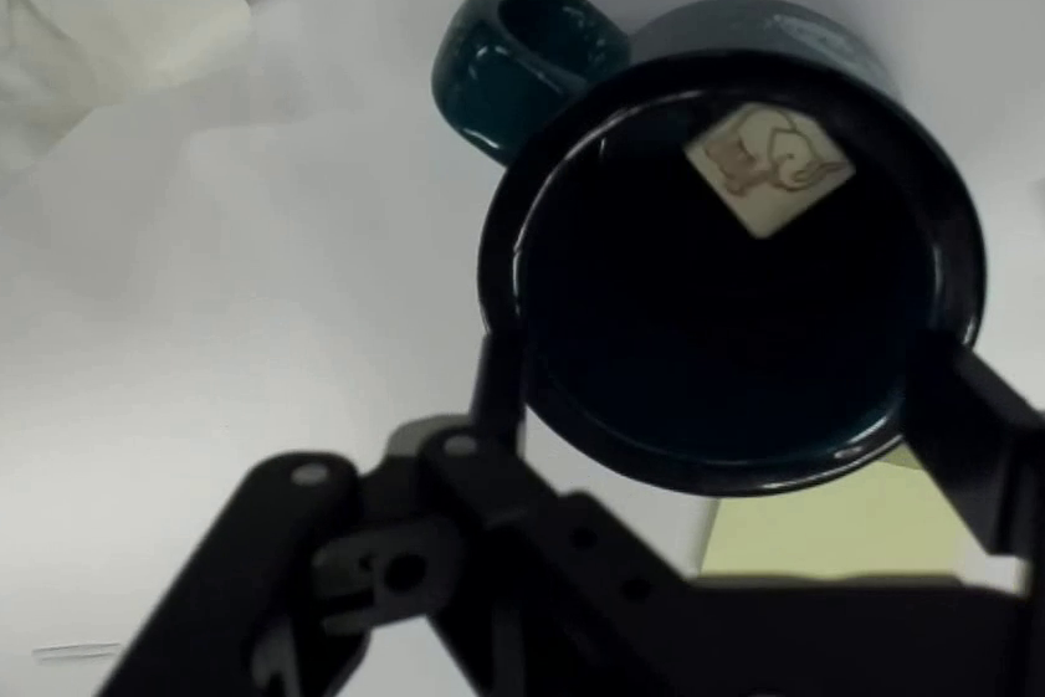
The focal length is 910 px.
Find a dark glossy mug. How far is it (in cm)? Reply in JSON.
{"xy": [722, 332], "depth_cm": 22.9}
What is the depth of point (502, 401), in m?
0.135
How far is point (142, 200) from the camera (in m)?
0.326
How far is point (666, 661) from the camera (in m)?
0.075
